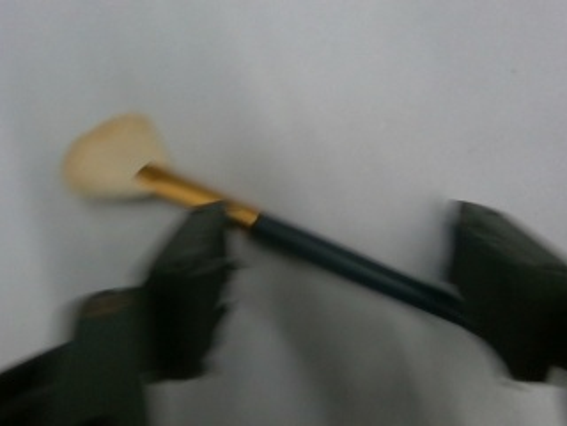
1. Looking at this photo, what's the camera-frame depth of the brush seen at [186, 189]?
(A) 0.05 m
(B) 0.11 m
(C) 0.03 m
B
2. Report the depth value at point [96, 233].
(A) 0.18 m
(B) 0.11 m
B
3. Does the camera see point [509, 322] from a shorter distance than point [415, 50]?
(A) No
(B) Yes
B
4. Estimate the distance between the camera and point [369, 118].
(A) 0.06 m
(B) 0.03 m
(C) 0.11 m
C
